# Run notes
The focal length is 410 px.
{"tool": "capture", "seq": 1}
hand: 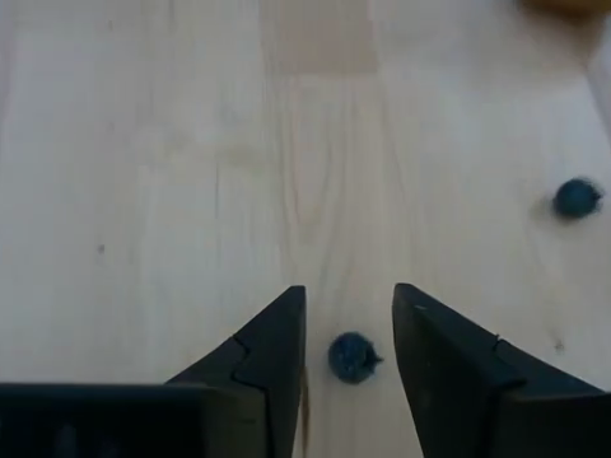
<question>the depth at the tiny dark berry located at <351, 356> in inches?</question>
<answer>5.0 inches.</answer>
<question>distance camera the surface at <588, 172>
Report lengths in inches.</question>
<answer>6.5 inches.</answer>
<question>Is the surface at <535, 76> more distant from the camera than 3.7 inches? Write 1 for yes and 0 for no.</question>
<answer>1</answer>
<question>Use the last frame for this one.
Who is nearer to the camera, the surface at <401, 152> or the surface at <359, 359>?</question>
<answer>The surface at <359, 359>.</answer>
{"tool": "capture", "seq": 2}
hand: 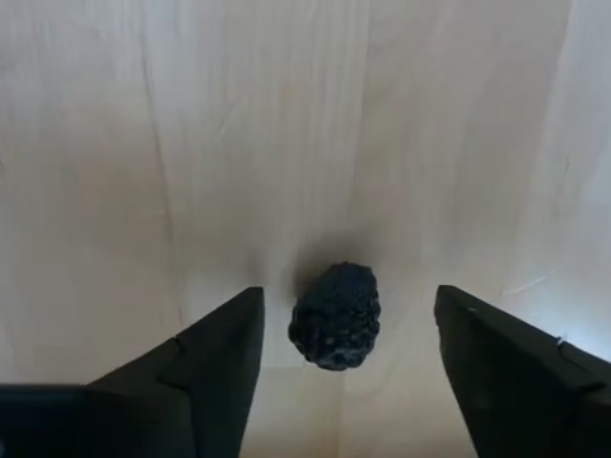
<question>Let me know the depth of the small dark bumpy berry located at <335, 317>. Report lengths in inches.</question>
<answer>3.9 inches.</answer>
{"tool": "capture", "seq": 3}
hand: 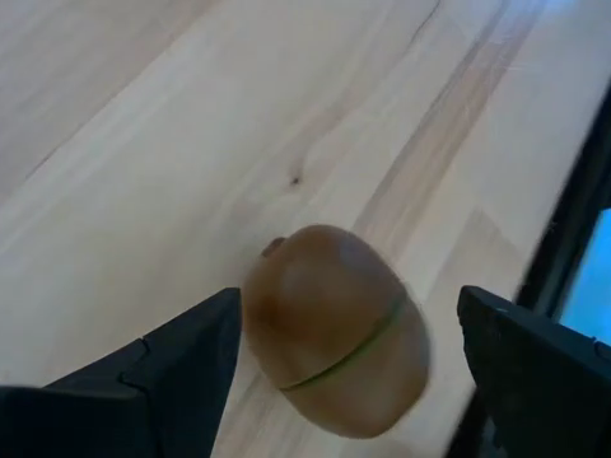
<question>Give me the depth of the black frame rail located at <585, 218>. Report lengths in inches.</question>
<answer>8.9 inches.</answer>
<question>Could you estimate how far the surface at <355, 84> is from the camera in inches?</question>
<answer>6.9 inches.</answer>
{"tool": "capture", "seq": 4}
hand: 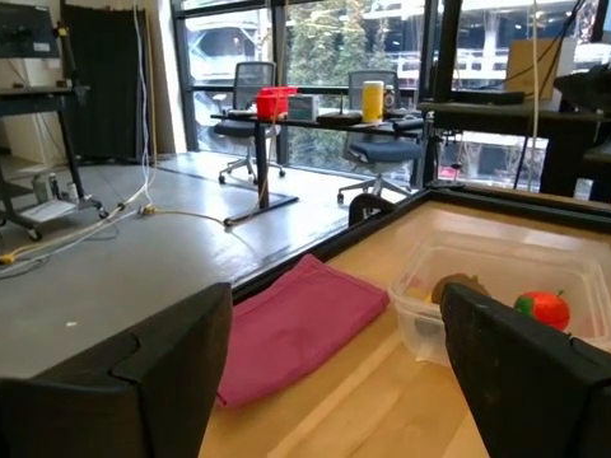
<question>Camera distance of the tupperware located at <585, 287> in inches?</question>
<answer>15.3 inches.</answer>
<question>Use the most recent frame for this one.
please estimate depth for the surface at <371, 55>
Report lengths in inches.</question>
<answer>147.9 inches.</answer>
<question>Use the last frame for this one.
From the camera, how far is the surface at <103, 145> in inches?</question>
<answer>187.9 inches.</answer>
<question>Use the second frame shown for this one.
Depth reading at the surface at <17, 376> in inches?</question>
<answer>4.6 inches.</answer>
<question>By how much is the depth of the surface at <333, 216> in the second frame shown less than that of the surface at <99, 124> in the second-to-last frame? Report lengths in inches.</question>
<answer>0.9 inches.</answer>
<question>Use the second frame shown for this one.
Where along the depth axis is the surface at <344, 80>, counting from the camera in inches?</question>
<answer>3.7 inches.</answer>
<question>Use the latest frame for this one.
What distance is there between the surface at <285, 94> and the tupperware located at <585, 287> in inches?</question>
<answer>99.8 inches.</answer>
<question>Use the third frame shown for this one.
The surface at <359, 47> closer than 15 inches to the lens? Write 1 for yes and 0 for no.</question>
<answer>1</answer>
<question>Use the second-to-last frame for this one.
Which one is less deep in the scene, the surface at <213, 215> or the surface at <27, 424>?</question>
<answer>The surface at <27, 424>.</answer>
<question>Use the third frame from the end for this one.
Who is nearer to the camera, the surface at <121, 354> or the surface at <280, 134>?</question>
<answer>The surface at <280, 134>.</answer>
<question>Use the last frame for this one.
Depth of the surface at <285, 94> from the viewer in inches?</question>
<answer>106.7 inches.</answer>
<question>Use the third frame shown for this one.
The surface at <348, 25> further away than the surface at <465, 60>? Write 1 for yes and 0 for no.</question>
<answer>0</answer>
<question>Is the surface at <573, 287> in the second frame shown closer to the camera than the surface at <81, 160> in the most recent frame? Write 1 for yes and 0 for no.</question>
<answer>1</answer>
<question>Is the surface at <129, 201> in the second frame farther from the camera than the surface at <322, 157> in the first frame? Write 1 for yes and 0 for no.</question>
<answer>0</answer>
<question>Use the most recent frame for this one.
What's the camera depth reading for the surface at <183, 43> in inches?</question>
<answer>196.1 inches.</answer>
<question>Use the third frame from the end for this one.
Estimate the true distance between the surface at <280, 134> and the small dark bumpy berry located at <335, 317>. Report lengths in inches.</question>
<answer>1.8 inches.</answer>
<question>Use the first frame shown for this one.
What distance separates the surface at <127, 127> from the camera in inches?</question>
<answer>5.8 inches.</answer>
